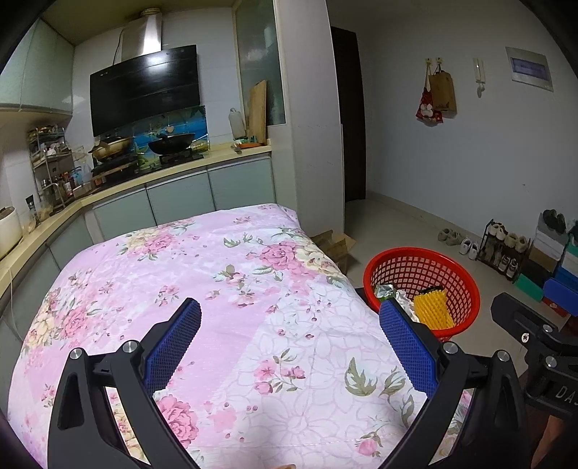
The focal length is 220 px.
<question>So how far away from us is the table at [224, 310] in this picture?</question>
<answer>around 27cm</answer>
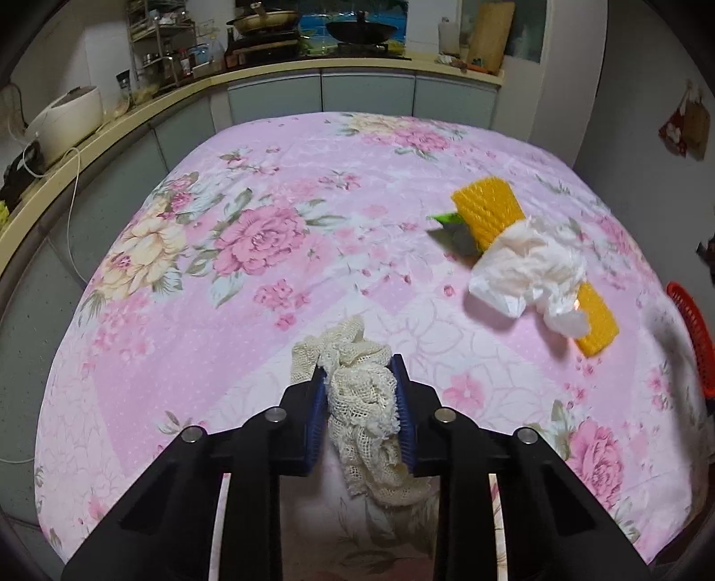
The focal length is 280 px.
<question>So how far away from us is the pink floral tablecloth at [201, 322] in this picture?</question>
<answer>around 15cm</answer>
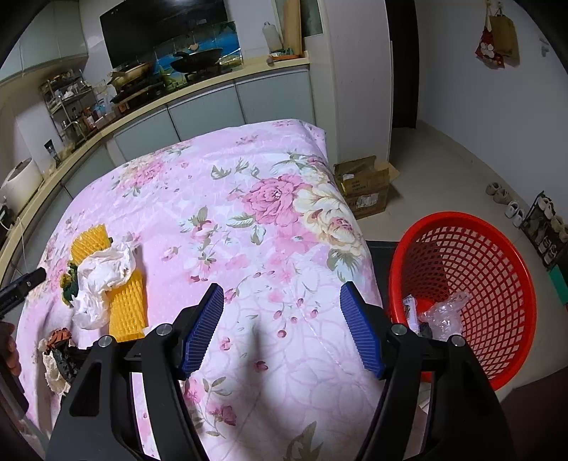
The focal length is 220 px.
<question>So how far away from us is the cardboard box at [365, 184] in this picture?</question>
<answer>around 95cm</answer>
